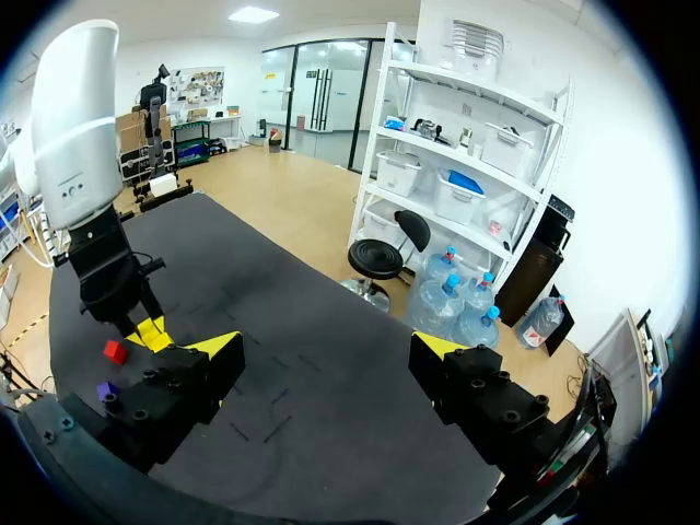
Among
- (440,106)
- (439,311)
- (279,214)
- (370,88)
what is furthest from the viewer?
(370,88)

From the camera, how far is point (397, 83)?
1.357 meters

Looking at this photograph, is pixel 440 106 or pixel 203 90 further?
pixel 203 90

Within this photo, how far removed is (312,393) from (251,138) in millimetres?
4992

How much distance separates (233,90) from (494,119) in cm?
421.8

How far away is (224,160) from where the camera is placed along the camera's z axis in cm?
340.2

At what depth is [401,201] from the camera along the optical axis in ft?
4.597

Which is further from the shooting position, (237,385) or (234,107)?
(234,107)

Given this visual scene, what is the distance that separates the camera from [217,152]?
3.758 metres

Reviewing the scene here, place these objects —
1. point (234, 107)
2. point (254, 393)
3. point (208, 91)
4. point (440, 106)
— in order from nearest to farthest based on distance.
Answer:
point (254, 393), point (440, 106), point (208, 91), point (234, 107)

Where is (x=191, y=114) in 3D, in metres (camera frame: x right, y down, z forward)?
(-2.466, -2.432, 2.881)

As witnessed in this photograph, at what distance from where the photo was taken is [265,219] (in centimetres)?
208.7

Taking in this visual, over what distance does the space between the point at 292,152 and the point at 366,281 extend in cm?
341.9

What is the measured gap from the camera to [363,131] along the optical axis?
10.113ft

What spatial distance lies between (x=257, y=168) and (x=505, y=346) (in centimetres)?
358.4

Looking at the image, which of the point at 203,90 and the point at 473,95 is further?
the point at 203,90

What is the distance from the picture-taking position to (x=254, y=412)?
260 millimetres

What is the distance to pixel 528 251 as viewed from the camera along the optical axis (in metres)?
1.107

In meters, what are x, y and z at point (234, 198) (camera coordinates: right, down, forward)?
(-1.109, -0.625, 2.348)

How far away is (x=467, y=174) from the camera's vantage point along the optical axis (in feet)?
4.564

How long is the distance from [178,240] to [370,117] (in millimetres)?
3199

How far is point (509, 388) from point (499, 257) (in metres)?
1.750

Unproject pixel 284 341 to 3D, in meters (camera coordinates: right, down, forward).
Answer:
(-0.085, 0.148, 0.369)
